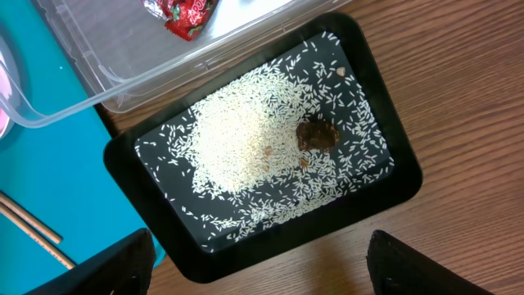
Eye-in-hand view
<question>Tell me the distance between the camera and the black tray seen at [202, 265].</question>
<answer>~31.7cm</answer>
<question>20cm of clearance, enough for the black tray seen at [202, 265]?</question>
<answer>no</answer>
